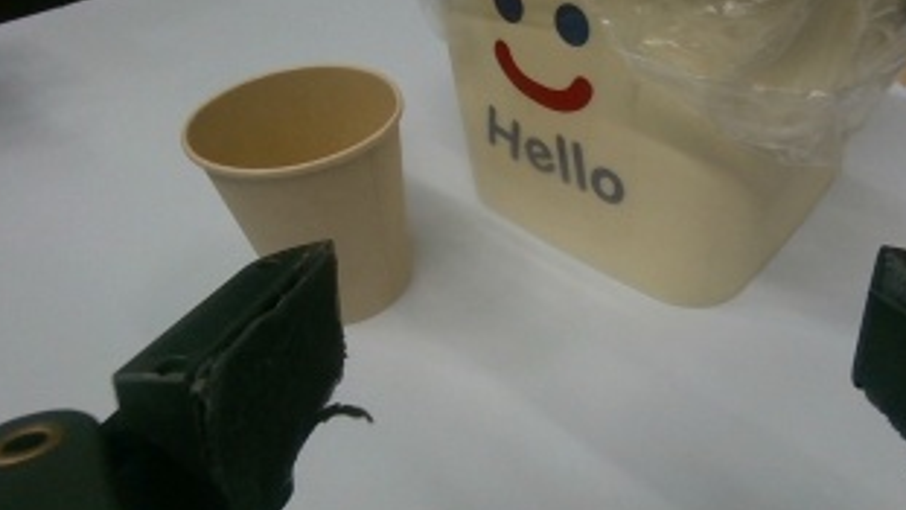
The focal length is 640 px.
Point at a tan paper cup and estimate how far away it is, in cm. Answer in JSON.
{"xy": [292, 138], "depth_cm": 25.5}
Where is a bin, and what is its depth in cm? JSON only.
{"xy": [683, 36], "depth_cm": 17.4}
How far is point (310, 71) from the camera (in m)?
0.24
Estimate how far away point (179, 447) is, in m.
0.06
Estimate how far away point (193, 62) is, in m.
0.44
